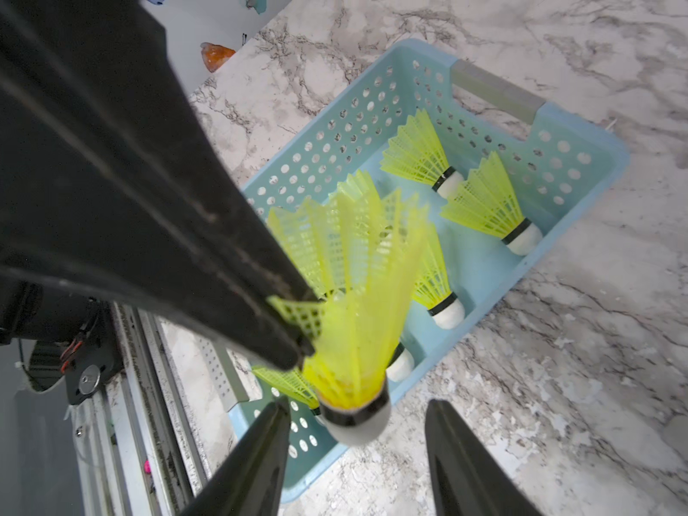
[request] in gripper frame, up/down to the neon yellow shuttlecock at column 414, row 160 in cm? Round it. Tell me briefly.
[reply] Roughly 4 centimeters up.
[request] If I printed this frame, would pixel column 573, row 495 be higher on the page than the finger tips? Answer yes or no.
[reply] No.
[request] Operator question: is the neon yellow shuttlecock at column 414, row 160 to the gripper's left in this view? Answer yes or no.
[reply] No
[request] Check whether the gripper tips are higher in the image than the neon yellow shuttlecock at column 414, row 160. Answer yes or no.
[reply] No.
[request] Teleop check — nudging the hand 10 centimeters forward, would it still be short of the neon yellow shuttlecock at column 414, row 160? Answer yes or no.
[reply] Yes
